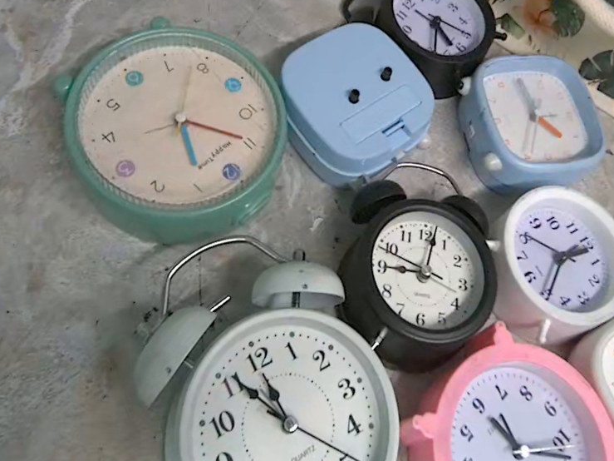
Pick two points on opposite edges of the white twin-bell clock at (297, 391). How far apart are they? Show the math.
True size: about 10.3 cm
Endpoints: (165, 437), (380, 363)
Apparent size = sqrt((380 - 165)^2 + (437 - 363)^2) = 227 px
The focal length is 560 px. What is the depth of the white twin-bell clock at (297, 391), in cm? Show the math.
Distance from the camera = focal length * true size / apparent size = 560 * 10.3 / 227 = 25.4 cm
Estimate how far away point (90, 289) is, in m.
0.311
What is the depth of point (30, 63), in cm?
36.1
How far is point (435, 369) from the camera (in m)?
0.327
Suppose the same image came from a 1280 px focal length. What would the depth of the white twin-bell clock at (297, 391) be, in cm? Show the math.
Distance from the camera = focal length * true size / apparent size = 1280 * 10.3 / 227 = 58.1 cm
